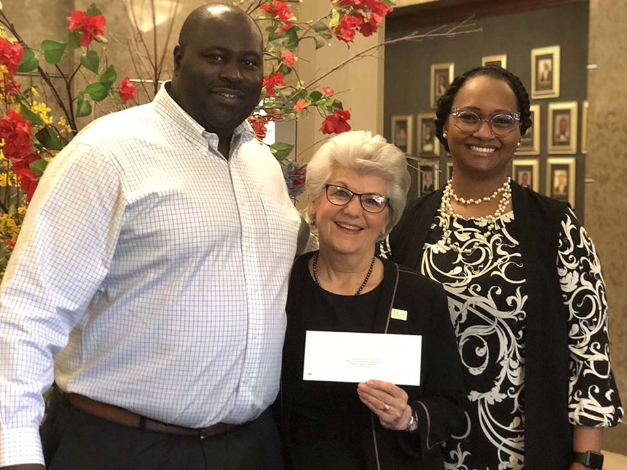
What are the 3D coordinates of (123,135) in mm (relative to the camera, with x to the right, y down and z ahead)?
(-393, -206, 1712)

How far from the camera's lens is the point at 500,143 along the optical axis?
2.15 m

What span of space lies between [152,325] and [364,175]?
632mm

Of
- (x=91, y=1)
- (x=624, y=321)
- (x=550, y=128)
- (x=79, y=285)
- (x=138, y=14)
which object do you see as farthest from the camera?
(x=550, y=128)

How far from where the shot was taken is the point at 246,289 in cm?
177

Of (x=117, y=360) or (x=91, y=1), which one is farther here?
(x=91, y=1)

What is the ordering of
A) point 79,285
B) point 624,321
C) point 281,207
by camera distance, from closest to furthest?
point 79,285
point 281,207
point 624,321

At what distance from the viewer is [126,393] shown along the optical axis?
5.55 ft

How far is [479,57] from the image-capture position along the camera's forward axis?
651 cm

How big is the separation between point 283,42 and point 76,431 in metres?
1.16

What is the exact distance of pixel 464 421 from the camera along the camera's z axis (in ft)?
6.56

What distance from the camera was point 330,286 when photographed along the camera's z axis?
2.00 m

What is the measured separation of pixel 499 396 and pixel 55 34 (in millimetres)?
4150

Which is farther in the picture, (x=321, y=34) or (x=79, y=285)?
(x=321, y=34)

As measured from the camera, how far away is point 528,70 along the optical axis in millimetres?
6284

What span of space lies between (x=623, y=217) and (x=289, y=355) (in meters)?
3.78

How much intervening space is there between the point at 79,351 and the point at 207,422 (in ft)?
1.00

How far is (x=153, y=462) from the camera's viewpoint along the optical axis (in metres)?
1.69

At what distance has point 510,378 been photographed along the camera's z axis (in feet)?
6.86

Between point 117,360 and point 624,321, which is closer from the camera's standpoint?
point 117,360

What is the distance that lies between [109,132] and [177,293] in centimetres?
36

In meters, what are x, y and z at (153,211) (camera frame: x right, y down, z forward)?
(-0.33, -0.05, 1.69)

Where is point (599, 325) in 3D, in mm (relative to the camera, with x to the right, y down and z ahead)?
(737, 233, 2108)
